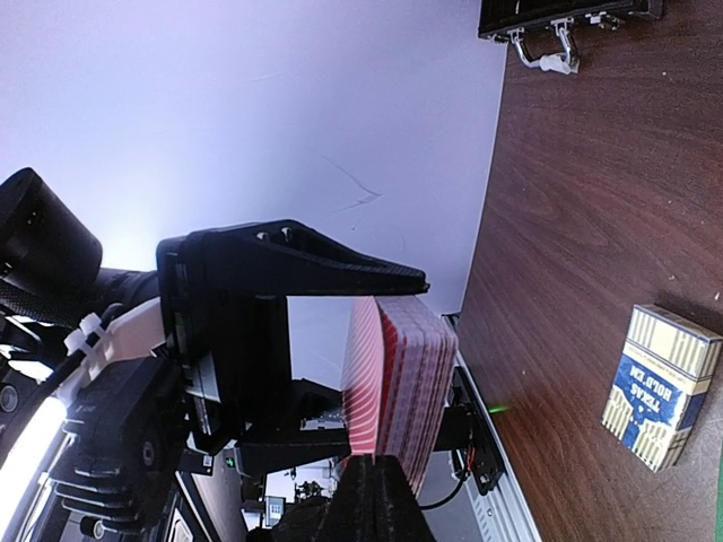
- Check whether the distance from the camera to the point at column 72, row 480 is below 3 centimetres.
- no
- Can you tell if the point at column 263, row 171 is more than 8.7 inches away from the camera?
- yes
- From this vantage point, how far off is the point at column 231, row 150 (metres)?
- 0.510 metres.
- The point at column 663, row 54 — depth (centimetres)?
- 18.1 centimetres.
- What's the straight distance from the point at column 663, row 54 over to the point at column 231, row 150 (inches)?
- Roughly 20.4 inches in a straight line.
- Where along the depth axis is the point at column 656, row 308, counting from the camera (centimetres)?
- Somewhere near 20.0 centimetres.
